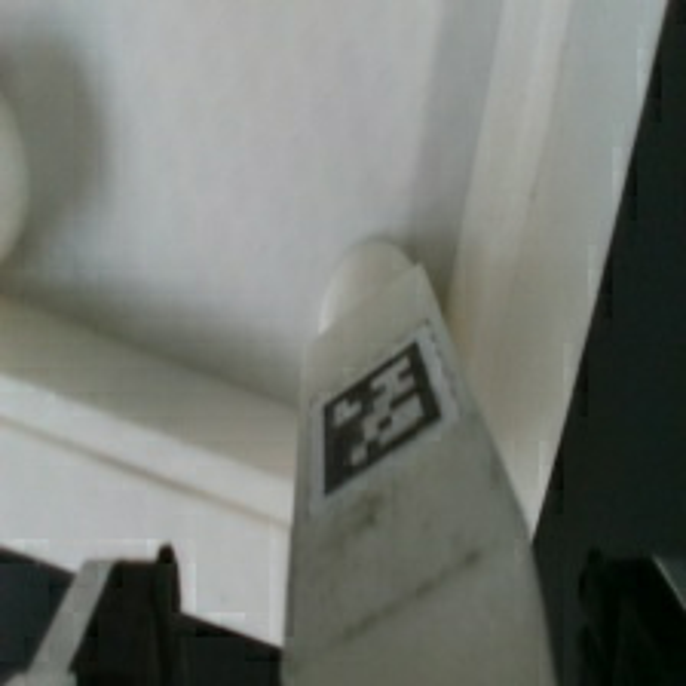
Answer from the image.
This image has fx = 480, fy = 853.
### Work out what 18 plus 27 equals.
18 plus 27 equals 45.

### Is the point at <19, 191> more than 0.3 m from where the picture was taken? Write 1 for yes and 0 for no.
0

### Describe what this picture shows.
A close-up from a gripper's camera shows a scuffed, pale tapered piece with a black-and-white square marker on it, held near the inner corner of a white panel with raised edges.

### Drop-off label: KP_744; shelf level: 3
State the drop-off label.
The drop-off label is KP_744.

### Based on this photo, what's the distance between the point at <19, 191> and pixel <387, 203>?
Between the point at <19, 191> and pixel <387, 203>, the distance is 0.100 m.

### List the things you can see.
Pale tapered piece, square marker, white panel with raised edges, dark gripper fingers

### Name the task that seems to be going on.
Possibly fitting a part onto a panel

